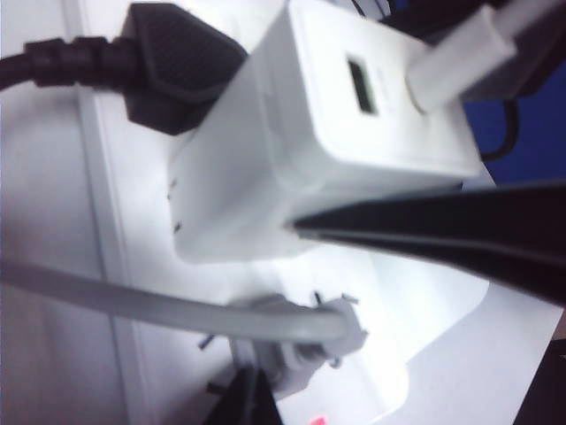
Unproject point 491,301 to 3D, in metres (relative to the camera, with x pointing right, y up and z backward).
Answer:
(0.172, -0.075, -0.346)

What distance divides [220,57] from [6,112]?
0.072 m

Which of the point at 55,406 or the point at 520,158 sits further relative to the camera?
the point at 520,158

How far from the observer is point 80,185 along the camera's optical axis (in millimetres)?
132

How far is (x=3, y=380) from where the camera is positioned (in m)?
0.104

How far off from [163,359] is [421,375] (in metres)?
0.224

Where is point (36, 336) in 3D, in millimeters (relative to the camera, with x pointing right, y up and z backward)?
(-70, -34, -111)

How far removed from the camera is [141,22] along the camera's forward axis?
0.103m

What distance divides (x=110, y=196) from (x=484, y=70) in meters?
0.090

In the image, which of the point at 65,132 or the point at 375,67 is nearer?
the point at 375,67

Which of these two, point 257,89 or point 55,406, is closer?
point 257,89

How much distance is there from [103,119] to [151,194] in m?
0.023

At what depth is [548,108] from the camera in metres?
0.383

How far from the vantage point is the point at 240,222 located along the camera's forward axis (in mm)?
87

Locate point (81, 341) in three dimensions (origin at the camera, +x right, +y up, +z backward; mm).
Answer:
(-61, -37, -117)

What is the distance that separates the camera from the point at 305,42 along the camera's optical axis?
66 millimetres

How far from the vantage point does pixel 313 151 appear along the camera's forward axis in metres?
0.063

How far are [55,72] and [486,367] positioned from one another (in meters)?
0.333

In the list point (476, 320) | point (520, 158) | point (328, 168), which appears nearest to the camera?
point (328, 168)

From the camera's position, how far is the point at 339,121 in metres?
0.064

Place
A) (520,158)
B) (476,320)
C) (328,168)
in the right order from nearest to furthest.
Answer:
(328,168) → (476,320) → (520,158)

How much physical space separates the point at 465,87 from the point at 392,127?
0.053 ft

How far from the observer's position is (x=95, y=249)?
0.128 metres
